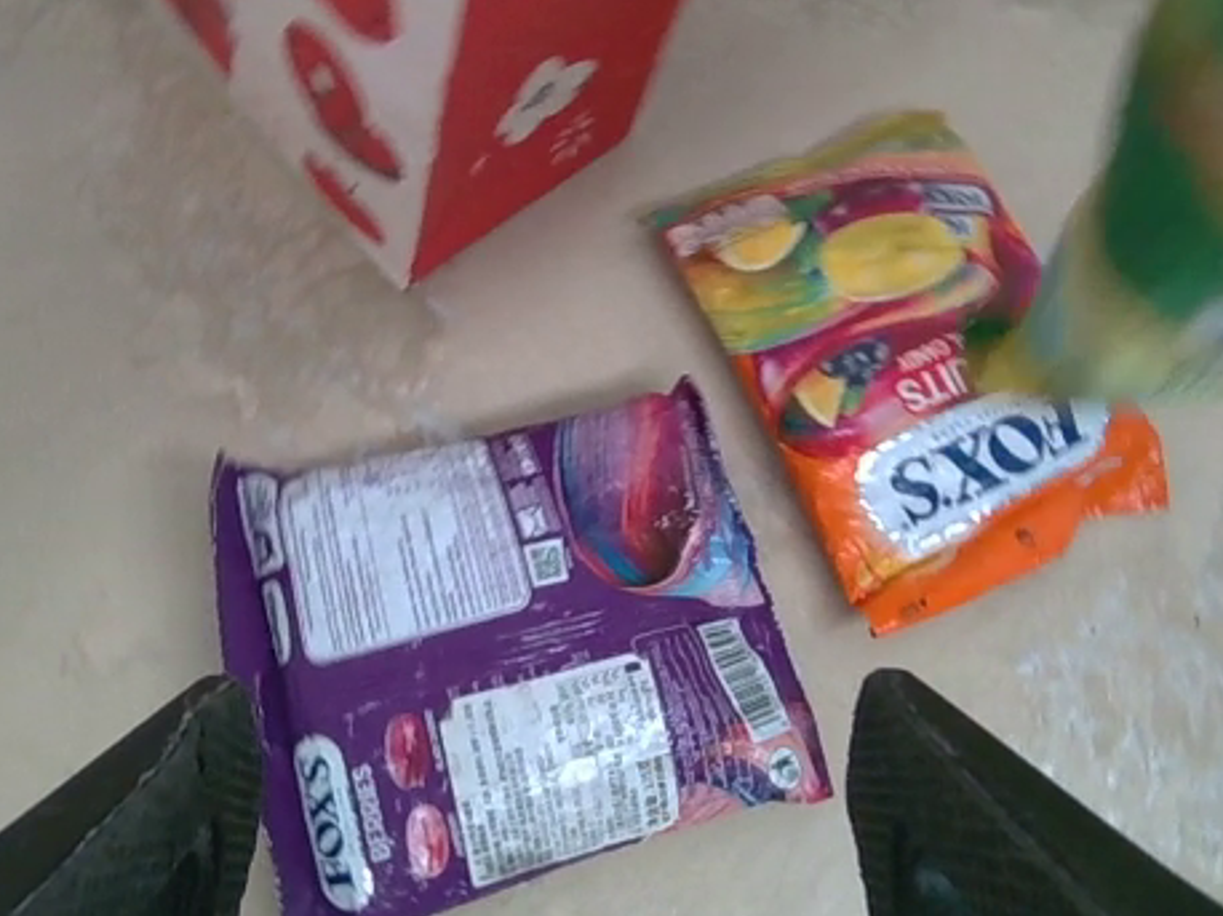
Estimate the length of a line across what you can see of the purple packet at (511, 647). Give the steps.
Real size ≈ 11.7 cm
Endpoints: (469, 441), (557, 865)
Apparent size = √((557 - 469)² + (865 - 441)²) = 433 px
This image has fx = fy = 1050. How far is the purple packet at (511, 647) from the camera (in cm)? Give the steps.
Distance from the camera = focal length · real size / apparent size = 1050 · 11.7 / 433 = 28.4 cm
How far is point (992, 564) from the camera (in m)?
0.331
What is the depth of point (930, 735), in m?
0.079
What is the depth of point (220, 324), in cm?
33.5
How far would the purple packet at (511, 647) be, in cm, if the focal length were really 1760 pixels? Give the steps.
Distance from the camera = focal length · real size / apparent size = 1760 · 11.7 / 433 = 47.6 cm
